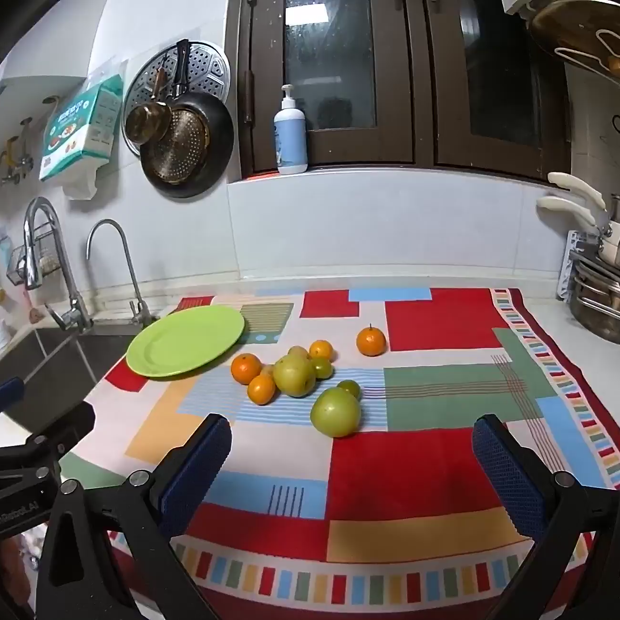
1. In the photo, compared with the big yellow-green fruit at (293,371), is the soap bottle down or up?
up
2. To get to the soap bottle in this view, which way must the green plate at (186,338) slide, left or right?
right
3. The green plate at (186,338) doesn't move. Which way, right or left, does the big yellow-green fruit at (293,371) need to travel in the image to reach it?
left
